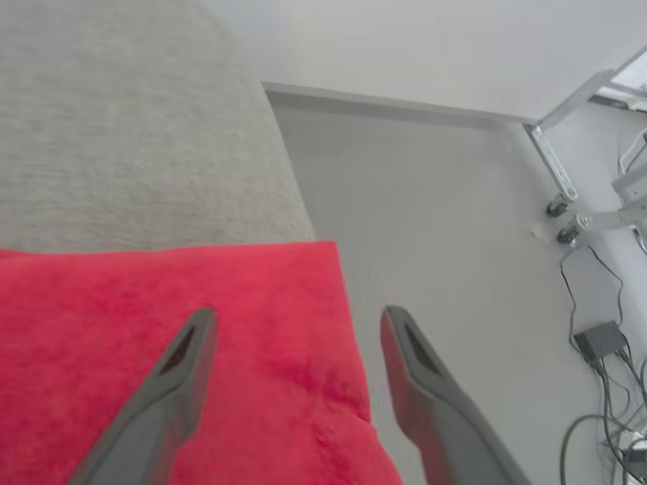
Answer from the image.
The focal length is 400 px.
- the spot at [56, 150] depth from viewpoint: 19.2 centimetres.
- camera range to the spot at [14, 238]: 16.4 centimetres.
- camera depth of the spot at [150, 175]: 21.0 centimetres.
- real distance the spot at [141, 161] to the spot at [56, 150]: 4.1 centimetres.
- the spot at [76, 171] to the spot at [150, 175] dist: 3.6 centimetres.
- Euclidean the spot at [14, 238]–the spot at [60, 149]: 5.4 centimetres.
- the spot at [60, 149] camera distance: 19.3 centimetres.
- the spot at [141, 161] depth estimate: 21.1 centimetres.
